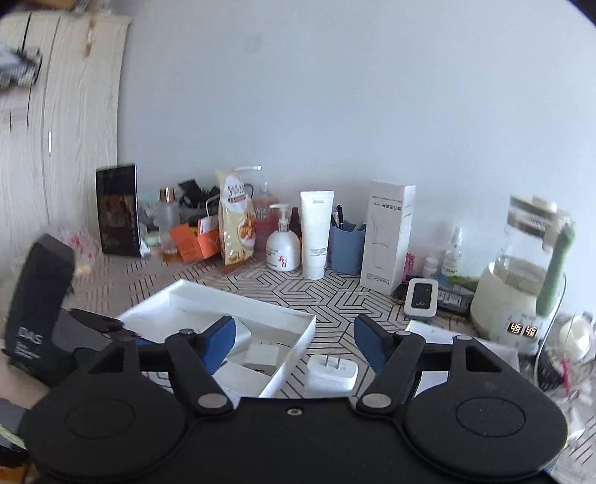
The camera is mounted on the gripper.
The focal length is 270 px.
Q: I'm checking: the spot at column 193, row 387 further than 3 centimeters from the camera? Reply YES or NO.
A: YES
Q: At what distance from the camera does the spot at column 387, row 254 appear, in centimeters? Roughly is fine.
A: around 50 centimeters
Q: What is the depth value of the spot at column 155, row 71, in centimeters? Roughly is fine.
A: around 79 centimeters
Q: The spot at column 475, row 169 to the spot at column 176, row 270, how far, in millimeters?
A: around 699 millimeters
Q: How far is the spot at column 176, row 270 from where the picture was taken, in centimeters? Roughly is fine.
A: around 61 centimeters
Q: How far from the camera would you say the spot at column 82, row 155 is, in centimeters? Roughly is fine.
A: around 84 centimeters
